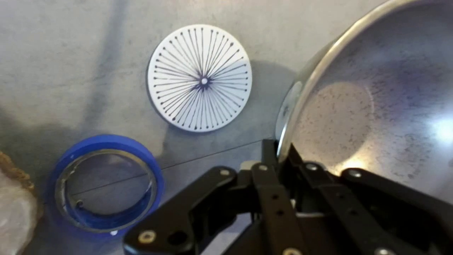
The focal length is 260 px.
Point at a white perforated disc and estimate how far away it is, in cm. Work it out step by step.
Position in the image: (199, 68)
Endpoints: (199, 24), (199, 131)
Size in the image = 131 - 24 = 107 px
Real size ≈ 10.3 cm
Distance = focal length * real size / size in the image = 260 * 10.3 / 107 = 25.0 cm
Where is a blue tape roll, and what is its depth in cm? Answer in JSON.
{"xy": [101, 224], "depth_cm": 24.9}
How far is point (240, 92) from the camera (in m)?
0.271
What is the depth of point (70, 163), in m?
0.215
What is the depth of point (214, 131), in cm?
28.2
